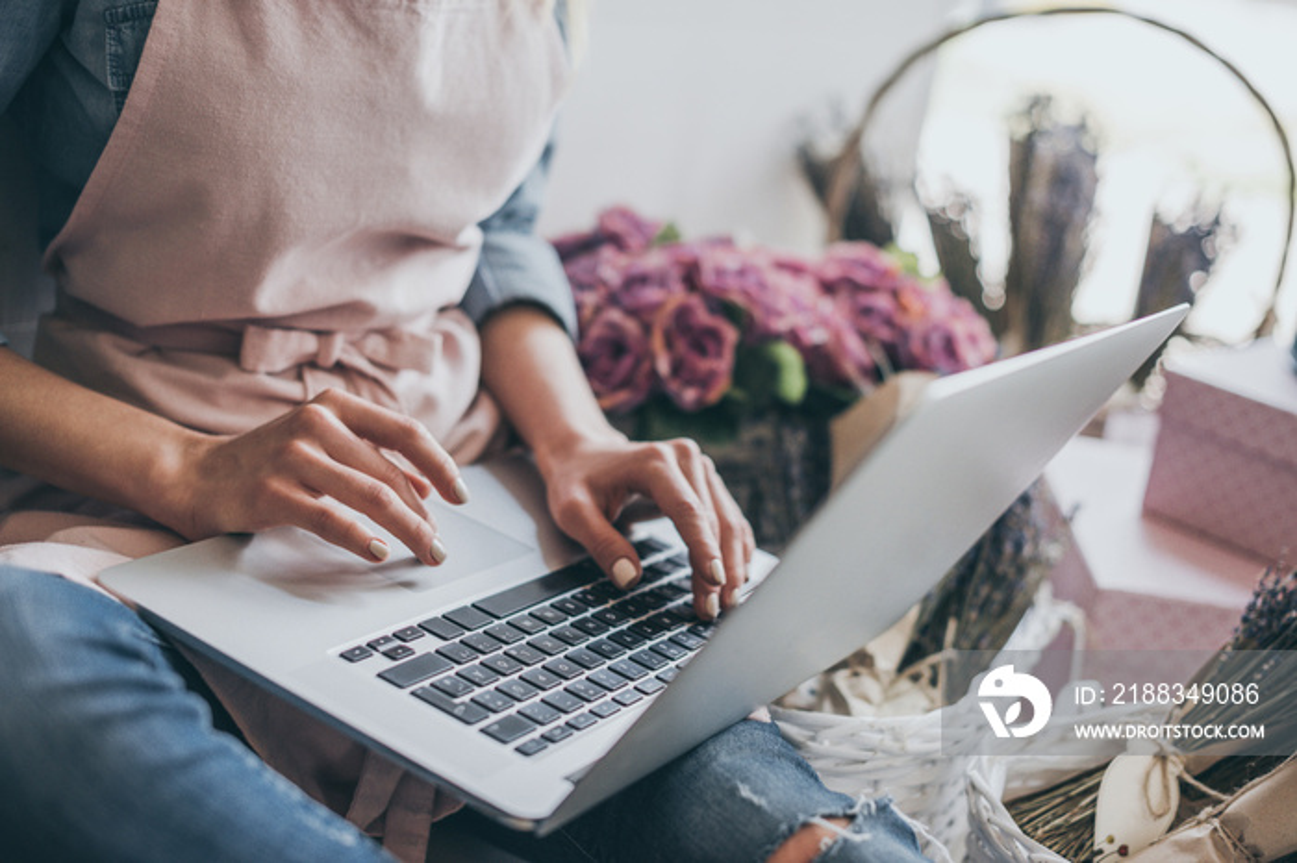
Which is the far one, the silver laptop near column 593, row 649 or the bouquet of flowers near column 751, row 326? The bouquet of flowers.
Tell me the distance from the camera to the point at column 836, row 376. 108.1 cm.
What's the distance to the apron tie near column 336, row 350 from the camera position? 82.6 cm.
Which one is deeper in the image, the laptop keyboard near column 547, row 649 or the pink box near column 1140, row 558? The pink box.
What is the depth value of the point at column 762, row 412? 107.3 cm.
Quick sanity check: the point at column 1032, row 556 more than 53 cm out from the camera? Yes.
